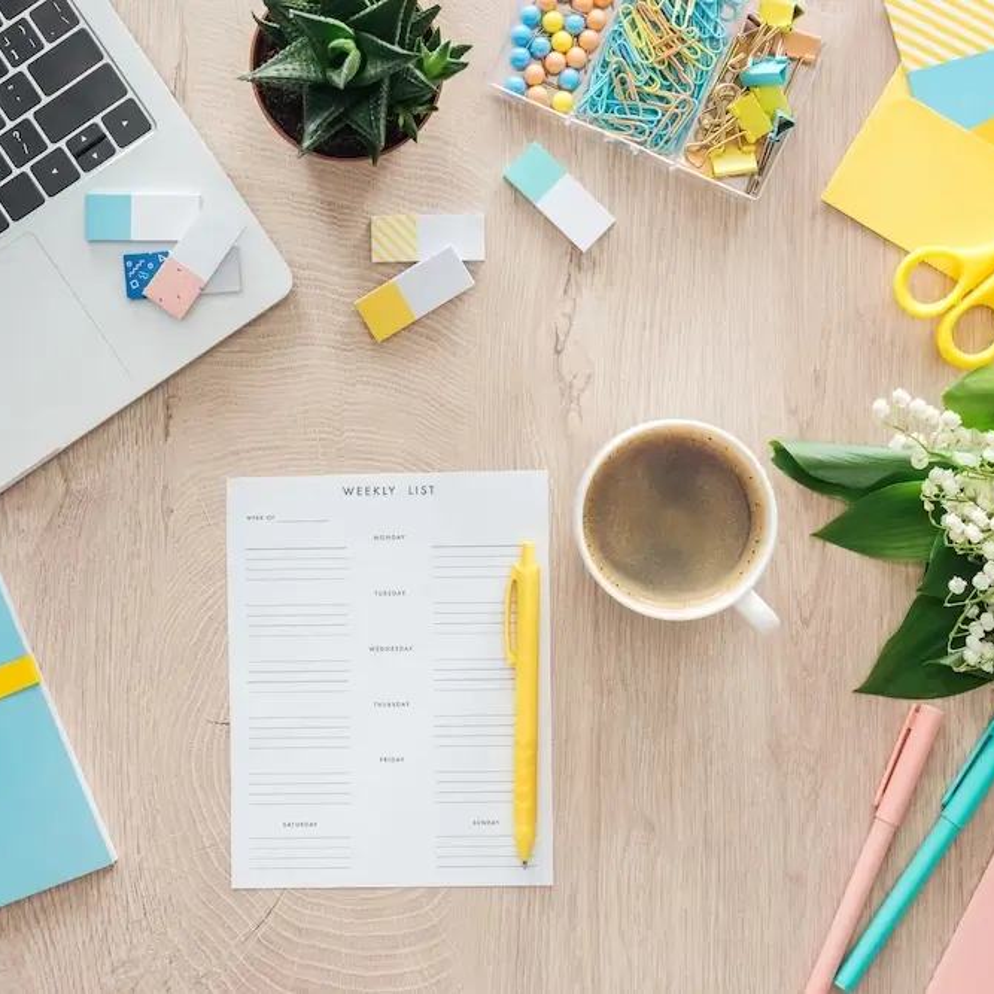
**Question:** Determine the distance from the yellow pen at [525, 695] to the white coffee cup at [744, 577]. Roughly is fine.
**Answer:** approximately 11 cm

**Question:** Guess how far point [349, 243] is from the lens. Roughly is fine.
**Answer:** approximately 69 cm

**Question:** What distance is the white coffee cup from the camera at? Roughly is fine.
**Answer:** approximately 65 cm

